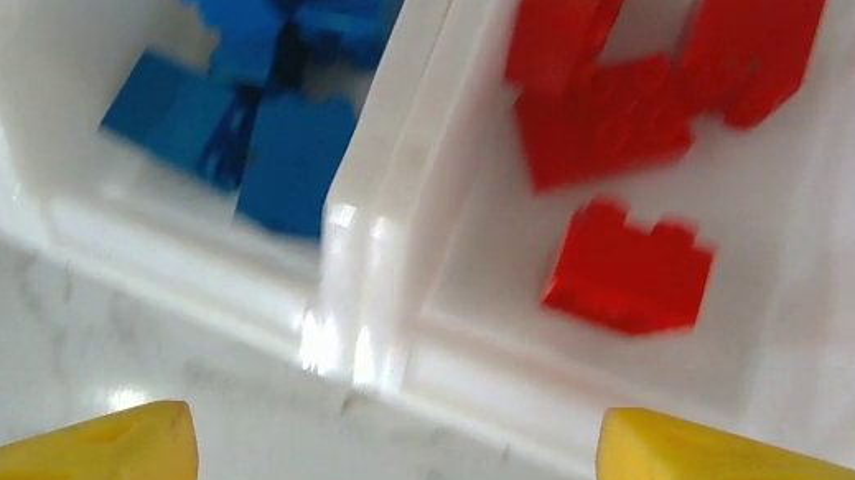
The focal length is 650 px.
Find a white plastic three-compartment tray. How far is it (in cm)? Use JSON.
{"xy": [801, 355], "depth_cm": 16.7}
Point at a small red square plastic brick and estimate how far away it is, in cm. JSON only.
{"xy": [750, 33], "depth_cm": 18.4}
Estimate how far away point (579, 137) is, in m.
0.202
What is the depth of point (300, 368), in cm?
21.6
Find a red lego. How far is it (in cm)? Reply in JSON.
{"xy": [621, 277], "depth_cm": 14.5}
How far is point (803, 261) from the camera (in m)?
0.185
